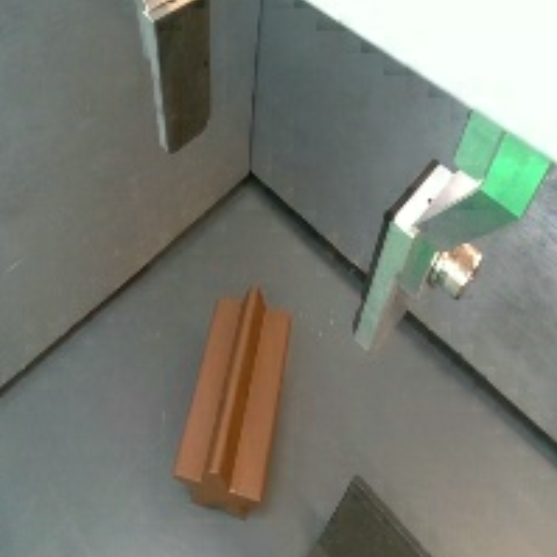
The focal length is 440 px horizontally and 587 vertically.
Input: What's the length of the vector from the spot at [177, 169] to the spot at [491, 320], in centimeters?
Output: ~25.6 cm
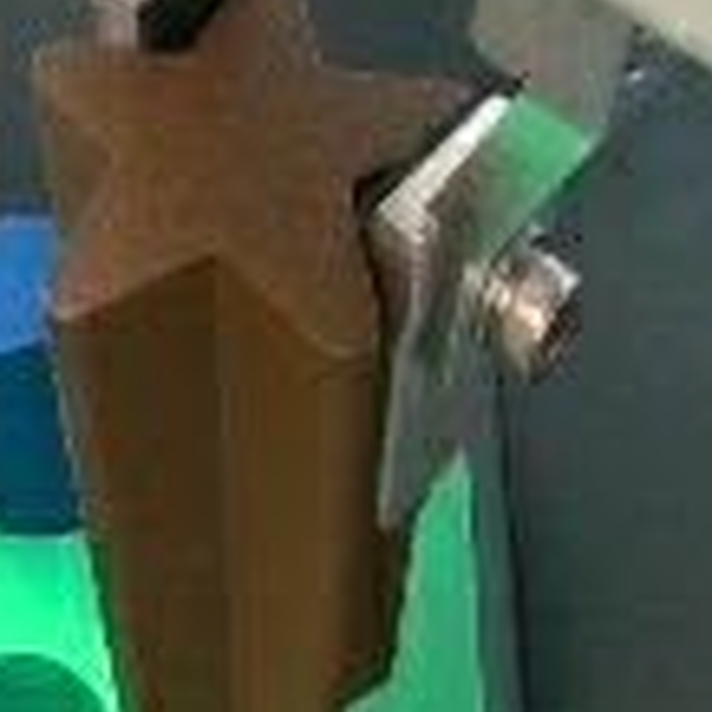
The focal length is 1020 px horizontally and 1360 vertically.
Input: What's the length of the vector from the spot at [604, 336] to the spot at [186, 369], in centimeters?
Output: ~23.1 cm
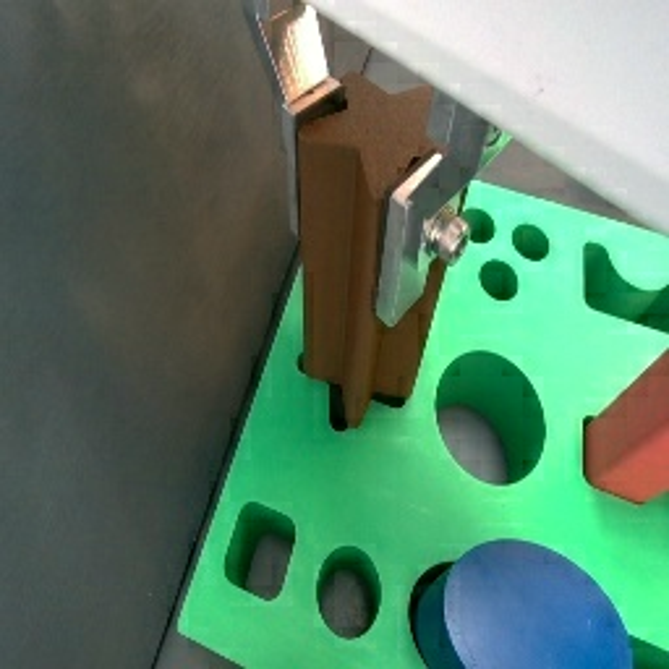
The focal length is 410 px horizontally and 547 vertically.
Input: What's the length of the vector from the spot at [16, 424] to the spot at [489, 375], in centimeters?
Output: ~22.6 cm
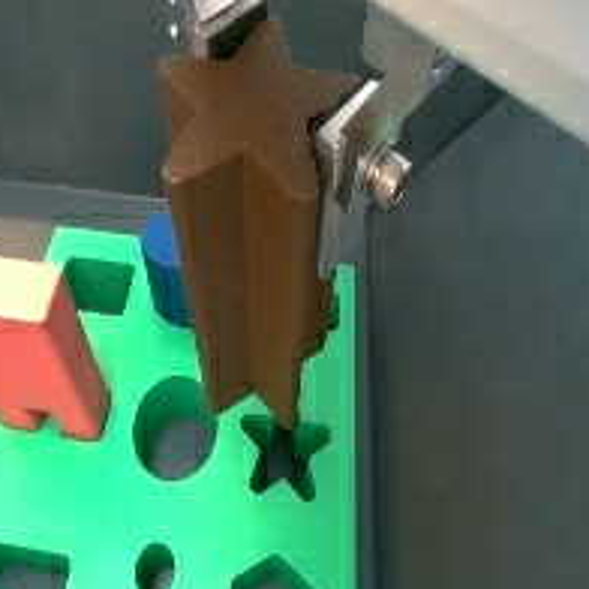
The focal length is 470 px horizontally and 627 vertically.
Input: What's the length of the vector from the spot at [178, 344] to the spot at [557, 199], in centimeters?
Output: ~25.3 cm
